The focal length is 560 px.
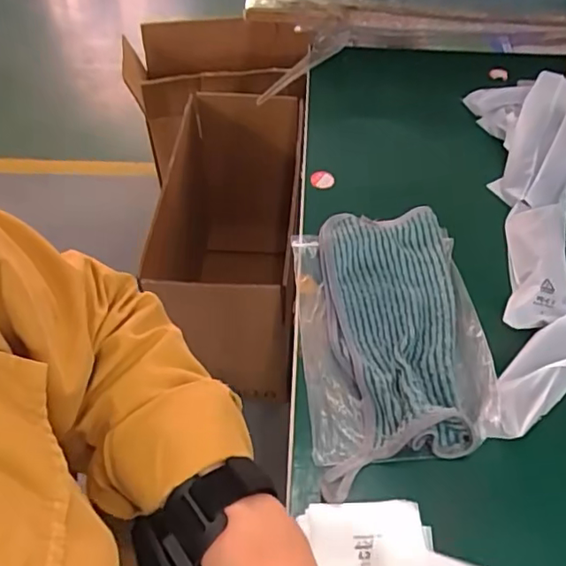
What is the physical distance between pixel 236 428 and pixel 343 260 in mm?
204

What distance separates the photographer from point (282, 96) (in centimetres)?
118.8

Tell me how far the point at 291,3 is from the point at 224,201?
847 millimetres

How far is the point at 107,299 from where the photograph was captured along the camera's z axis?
0.35 m

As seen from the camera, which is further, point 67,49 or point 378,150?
point 67,49

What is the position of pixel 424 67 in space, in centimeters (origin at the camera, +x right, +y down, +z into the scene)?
(17.6, -26.9, 67.8)

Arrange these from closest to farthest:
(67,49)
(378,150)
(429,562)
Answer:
(429,562) → (378,150) → (67,49)

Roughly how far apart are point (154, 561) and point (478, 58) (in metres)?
0.66

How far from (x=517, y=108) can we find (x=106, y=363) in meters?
0.49

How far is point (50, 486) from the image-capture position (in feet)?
0.78

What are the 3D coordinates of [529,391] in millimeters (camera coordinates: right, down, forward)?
(174, 76, 398)

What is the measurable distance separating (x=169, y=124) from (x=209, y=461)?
3.892 ft

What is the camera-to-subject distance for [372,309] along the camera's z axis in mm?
472

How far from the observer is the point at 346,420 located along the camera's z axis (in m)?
0.42

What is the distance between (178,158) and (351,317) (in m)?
1.06

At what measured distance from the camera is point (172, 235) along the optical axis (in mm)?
1506

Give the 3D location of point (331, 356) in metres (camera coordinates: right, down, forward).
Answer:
(0.038, 0.057, 0.447)

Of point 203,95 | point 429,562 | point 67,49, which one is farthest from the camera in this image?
point 67,49

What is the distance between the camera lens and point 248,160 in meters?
1.38

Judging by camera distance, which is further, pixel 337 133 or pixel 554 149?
pixel 337 133

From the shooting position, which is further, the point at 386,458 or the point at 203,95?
the point at 203,95

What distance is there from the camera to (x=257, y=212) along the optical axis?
4.847ft

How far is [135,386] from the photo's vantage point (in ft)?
1.09
